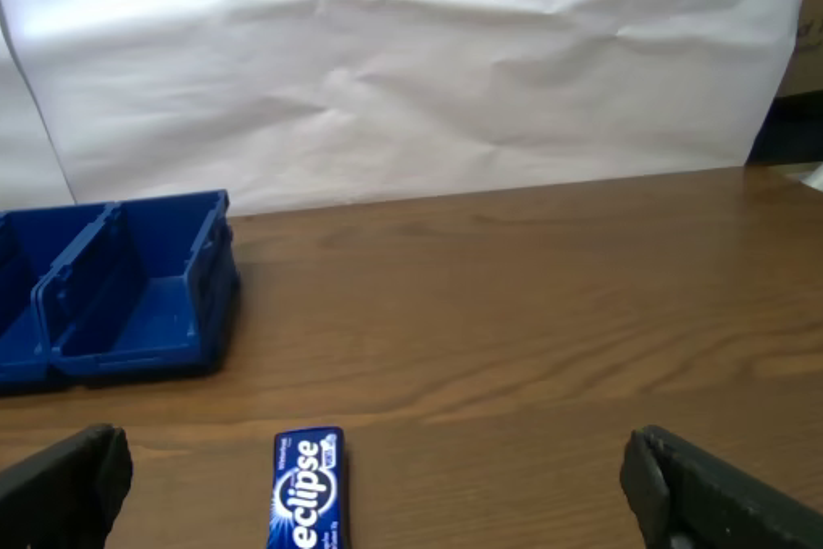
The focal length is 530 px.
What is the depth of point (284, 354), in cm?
39.7
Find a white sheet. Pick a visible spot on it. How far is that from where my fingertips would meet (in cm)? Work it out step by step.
Where the fingertips would meet: at (384, 426), depth ≈ 9.9 cm
White sheet: at (386, 81), depth ≈ 56.4 cm
Forward = object depth - fingertip depth = 56.4 - 9.9 = 46.5 cm
Right of the fingertips ≈ 0.4 cm
Down from the fingertips ≈ -22.5 cm
Total distance = sqrt(forward^2 + right^2 + down^2) = sqrt(46.5^2 + 0.4^2 + (-22.5)^2) = 51.7 cm
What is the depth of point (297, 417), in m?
0.34
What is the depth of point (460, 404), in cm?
34.1
